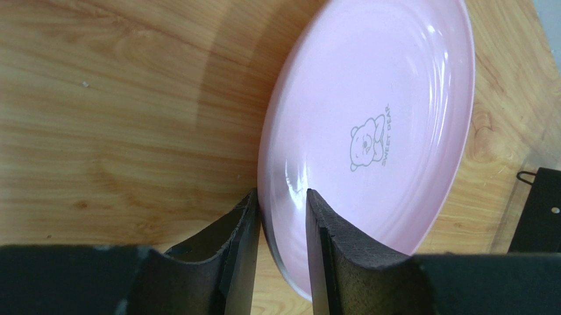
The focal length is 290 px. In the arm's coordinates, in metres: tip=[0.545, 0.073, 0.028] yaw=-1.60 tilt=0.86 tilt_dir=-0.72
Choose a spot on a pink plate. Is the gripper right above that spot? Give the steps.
Pink plate: pixel (369, 113)
Spot straight below the gripper: (281, 195)
Error right in the image ≈ 0.070 m
Error up in the image ≈ 0.040 m
Image right, in the arm's axes = (cos(yaw), sin(yaw)) = (cos(-1.60), sin(-1.60)) = (-0.029, -1.000)
Image up, in the arm's axes = (-sin(yaw), cos(yaw)) = (1.000, -0.029)
Move = error right * image right + error up * image up = 0.070 * (-0.029, -1.000) + 0.040 * (1.000, -0.029) = (0.038, -0.071) m
Goal = tip + move = (0.545, 0.073) + (0.038, -0.071) = (0.583, 0.002) m
Distance to move = sqrt(0.038^2 + (-0.071)^2) = 0.081 m
Lined up (within 0.02 m)? 0.081 >= 0.02, so no
